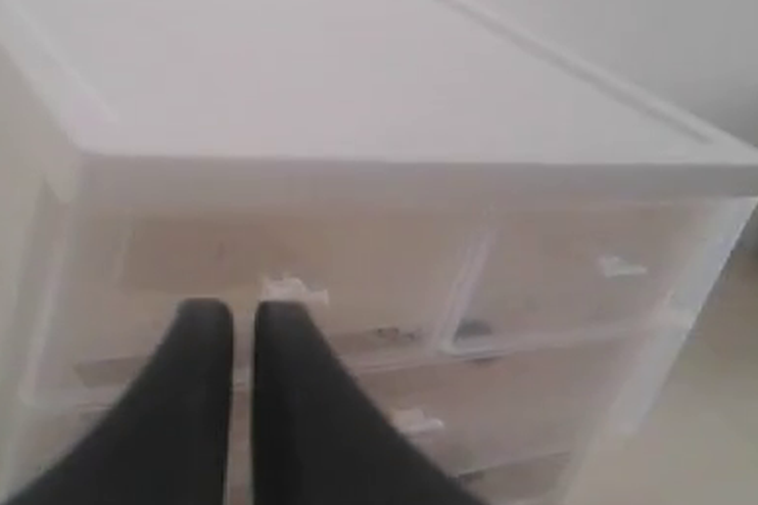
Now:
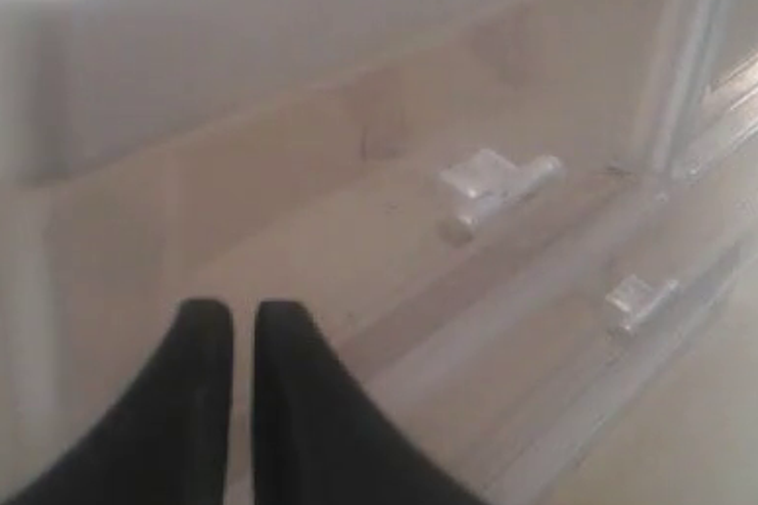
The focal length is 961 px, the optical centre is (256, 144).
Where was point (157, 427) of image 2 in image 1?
on the gripper
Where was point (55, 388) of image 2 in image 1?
[91, 315]
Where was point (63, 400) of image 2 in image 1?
[92, 322]
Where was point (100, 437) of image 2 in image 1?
on the gripper
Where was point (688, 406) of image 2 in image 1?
out of view
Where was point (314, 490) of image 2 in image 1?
on the gripper
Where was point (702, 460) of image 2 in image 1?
out of view
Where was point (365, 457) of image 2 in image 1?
on the gripper
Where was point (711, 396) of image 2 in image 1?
out of view
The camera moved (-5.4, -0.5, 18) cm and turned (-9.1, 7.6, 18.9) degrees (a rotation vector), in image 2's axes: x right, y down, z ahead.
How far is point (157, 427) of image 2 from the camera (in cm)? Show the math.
In image 1: it moves with the camera, so can't triangulate
Depth ~ 8.4 cm
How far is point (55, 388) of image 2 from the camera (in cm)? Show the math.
In image 1: (91, 315)
Lens distortion: small
With the camera's turn undone = (91, 315) rotated by (9.1, -7.6, -18.9) degrees = (3, 231)
Parallax in y = 231 - 388 = -157 px
Pixels from centre = 231 - 144 = 87 px
Depth = (focal length * move down - pixels from centre * move ahead) / parallax = (961 * (-0.5) - 87 * 18) / (-157) = (-480.5 - 1566) / (-157) = -2046.5 / (-157) = 13.0 cm
